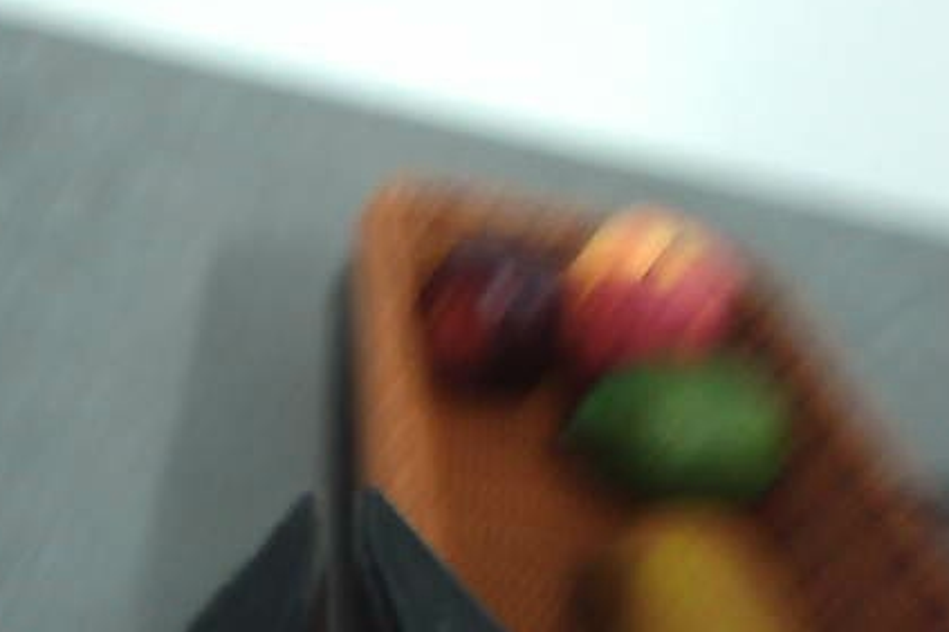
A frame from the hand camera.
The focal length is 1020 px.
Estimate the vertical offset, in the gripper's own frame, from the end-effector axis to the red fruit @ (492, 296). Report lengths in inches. down 3.1 in
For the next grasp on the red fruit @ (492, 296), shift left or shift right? right
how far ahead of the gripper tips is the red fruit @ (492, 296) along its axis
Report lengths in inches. about 10.7 in
